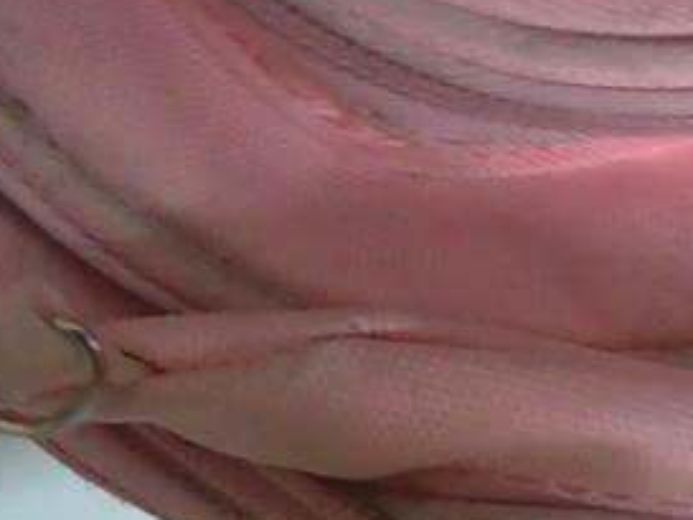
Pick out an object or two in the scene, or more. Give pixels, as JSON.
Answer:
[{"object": "metal ring", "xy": [44, 379]}]

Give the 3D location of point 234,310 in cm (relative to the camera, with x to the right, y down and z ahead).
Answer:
(-1.2, 0.5, 10.9)

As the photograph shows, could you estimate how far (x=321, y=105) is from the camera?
0.379 feet

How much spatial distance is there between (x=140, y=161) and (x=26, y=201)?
0.040 ft

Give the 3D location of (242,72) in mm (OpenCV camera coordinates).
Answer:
(-11, -21, 113)

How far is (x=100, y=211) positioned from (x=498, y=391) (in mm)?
45

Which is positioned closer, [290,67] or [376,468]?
[376,468]

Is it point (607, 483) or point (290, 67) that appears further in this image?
point (290, 67)

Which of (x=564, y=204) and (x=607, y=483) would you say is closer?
(x=607, y=483)

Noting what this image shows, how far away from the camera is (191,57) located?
0.11 metres

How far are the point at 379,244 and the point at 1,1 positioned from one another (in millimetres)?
47

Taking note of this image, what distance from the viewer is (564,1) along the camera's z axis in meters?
0.12

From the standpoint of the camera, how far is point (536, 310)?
115mm

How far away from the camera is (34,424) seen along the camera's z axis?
0.325 feet

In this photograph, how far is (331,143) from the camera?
11.6cm

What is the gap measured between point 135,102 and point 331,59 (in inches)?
0.86

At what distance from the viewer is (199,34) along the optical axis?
112mm

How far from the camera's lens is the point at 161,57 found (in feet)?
0.36
